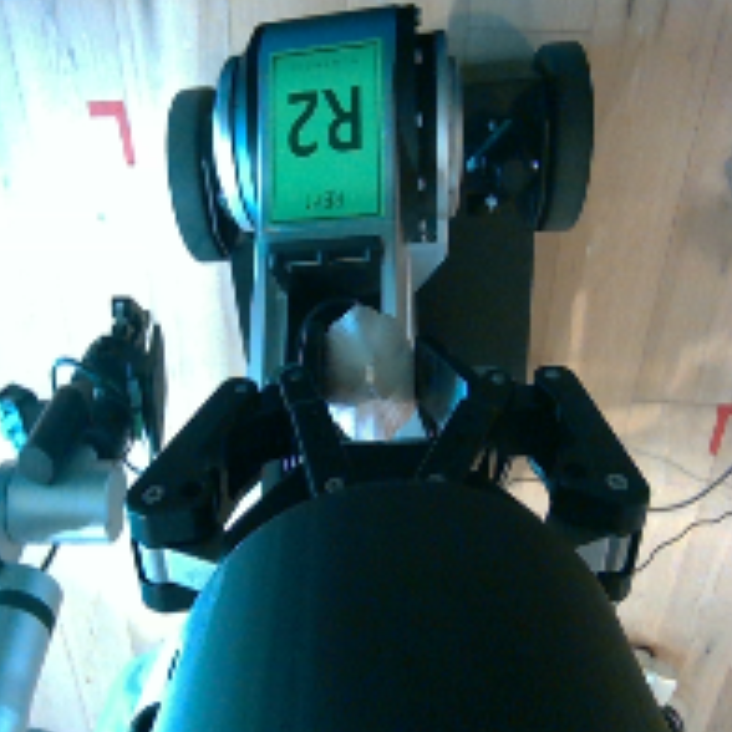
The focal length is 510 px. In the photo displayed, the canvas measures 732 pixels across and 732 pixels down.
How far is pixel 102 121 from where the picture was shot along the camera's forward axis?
29.48 inches

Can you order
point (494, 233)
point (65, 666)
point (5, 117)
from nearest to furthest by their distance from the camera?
point (494, 233), point (5, 117), point (65, 666)

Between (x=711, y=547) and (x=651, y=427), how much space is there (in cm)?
23.2

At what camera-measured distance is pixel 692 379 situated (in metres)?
0.818

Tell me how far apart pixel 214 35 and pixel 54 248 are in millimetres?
383

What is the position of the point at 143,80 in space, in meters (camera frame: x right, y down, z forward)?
(-0.321, -0.310, 0.726)

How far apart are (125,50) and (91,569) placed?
0.792 meters

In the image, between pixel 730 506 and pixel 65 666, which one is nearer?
pixel 730 506

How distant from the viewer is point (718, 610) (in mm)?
967

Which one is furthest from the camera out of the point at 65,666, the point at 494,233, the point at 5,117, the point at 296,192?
the point at 65,666

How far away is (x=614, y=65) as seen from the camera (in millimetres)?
683

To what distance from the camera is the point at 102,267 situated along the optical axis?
828 millimetres

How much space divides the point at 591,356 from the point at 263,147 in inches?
26.27

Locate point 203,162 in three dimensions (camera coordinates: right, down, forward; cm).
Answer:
(-18.9, -17.8, 59.0)

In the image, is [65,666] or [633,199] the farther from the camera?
[65,666]

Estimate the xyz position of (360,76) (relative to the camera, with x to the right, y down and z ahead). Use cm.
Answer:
(-0.3, -12.8, 30.2)

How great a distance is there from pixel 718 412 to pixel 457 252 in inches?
20.37

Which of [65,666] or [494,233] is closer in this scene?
[494,233]

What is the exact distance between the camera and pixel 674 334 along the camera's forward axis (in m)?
0.797

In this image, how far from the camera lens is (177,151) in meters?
0.581

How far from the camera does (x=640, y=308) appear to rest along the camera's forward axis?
78.7cm

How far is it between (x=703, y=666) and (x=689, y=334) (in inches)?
21.99

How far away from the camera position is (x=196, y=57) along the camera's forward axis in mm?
712
